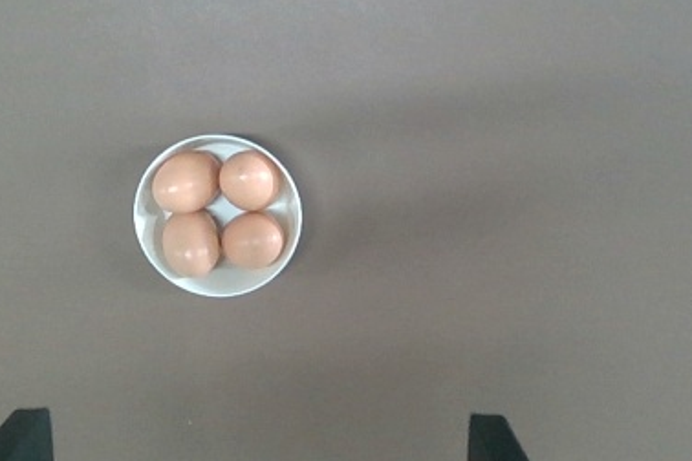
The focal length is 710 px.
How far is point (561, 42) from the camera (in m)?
0.522
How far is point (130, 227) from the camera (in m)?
0.554
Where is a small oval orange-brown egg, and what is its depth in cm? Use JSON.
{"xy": [255, 236], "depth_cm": 50.7}
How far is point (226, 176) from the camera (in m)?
0.502
